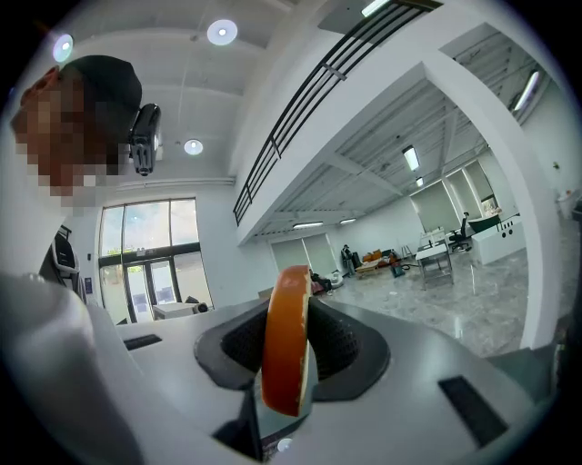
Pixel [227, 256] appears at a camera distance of 4.0 meters.
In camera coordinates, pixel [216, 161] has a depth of 4.5 meters.
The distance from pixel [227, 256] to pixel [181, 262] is 1.4 meters.
